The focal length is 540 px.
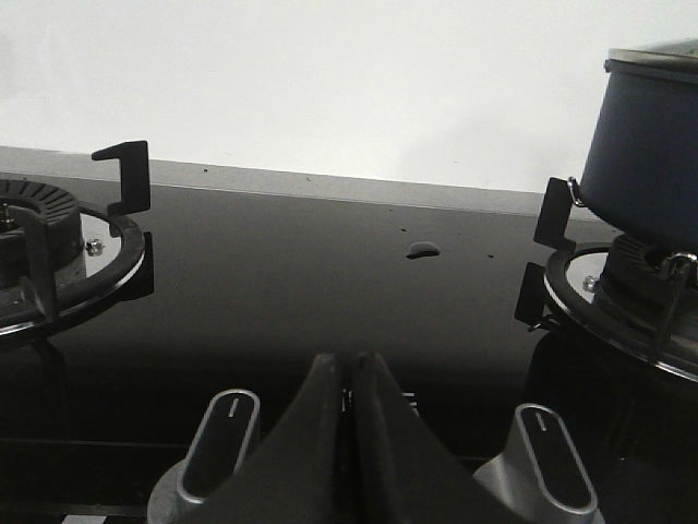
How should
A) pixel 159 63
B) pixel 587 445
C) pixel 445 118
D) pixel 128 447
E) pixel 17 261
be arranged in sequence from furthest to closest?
pixel 445 118 > pixel 159 63 > pixel 17 261 > pixel 587 445 > pixel 128 447

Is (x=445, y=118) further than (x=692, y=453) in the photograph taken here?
Yes

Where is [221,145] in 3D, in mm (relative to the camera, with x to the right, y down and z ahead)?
(-129, -96, 546)

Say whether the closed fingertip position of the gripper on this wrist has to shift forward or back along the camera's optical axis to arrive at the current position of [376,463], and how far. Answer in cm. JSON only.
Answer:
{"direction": "back", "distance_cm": 4.1}

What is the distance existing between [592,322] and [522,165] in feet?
0.971

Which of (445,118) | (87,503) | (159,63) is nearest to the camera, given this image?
(87,503)

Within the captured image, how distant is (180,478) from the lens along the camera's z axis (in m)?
0.143

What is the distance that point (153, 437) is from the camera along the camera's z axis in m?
0.209

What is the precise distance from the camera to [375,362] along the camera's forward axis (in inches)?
4.21

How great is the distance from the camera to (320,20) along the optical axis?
0.505 meters

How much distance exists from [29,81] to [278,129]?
0.769 feet

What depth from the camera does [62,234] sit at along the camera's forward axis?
295 millimetres

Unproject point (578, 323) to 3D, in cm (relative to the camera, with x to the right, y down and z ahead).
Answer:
(13.3, 4.8, 31.5)

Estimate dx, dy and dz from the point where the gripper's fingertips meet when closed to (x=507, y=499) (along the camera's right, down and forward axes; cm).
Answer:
(4.5, 4.0, 3.6)

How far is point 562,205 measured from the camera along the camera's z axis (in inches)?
14.96

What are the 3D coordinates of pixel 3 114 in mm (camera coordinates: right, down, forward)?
(-333, -121, 522)

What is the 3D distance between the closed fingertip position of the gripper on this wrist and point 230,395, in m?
0.071

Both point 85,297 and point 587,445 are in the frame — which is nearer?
point 587,445

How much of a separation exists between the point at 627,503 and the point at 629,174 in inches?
6.48

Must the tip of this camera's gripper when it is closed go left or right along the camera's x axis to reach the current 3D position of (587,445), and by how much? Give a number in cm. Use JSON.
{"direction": "right", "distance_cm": 10.0}

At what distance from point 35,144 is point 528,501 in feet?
1.828

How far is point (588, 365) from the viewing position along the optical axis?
281 mm

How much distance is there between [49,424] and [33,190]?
181 mm

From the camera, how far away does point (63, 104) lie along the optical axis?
20.51 inches

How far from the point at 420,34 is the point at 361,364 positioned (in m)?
0.469

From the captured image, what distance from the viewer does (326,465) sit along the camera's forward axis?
7.3 cm
